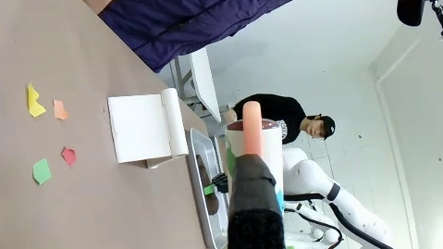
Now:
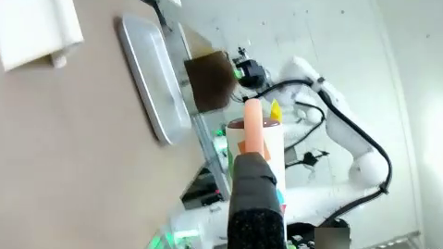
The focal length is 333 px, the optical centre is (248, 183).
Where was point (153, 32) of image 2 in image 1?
[207, 146]
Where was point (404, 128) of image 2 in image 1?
[413, 248]
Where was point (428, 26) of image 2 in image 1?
[440, 149]
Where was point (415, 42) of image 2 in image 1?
[427, 164]
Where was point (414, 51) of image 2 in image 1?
[426, 173]
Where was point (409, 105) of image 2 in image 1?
[419, 225]
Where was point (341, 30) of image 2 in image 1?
[357, 152]
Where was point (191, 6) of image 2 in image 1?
hidden
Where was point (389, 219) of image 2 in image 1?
out of view
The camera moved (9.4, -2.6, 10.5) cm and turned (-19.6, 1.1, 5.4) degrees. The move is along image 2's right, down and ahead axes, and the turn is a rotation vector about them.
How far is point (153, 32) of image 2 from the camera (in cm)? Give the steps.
Match in image 1: (207, 146)
Lens distortion: too large to triangulate
Estimated depth ≈ 94.7 cm
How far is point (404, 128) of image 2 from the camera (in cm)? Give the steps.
Match in image 1: (413, 248)
Lens distortion: too large to triangulate
Estimated depth ≈ 382.9 cm
